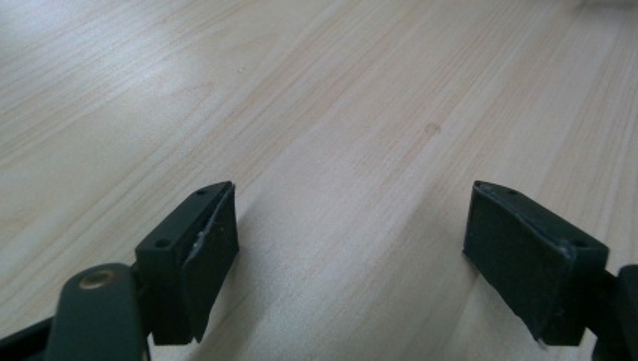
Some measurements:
Question: What's nearer the camera in this picture, the surface at (202,301) or the surface at (351,178)?
Answer: surface at (202,301)

Question: Which is further into the scene, the surface at (414,80) or the surface at (512,244)?
Answer: surface at (414,80)

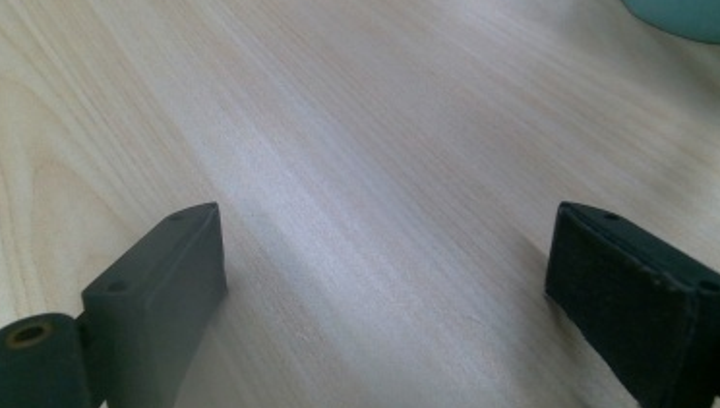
Question: What's nearer the camera in this picture, the surface at (465,250) or the surface at (660,289)?
Answer: surface at (660,289)

